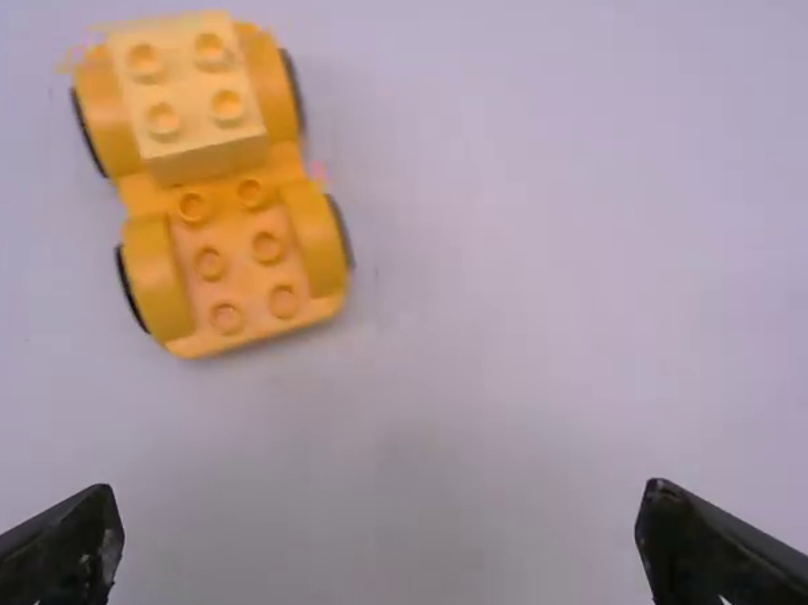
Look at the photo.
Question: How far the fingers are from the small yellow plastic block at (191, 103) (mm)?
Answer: Close to 107 millimetres.

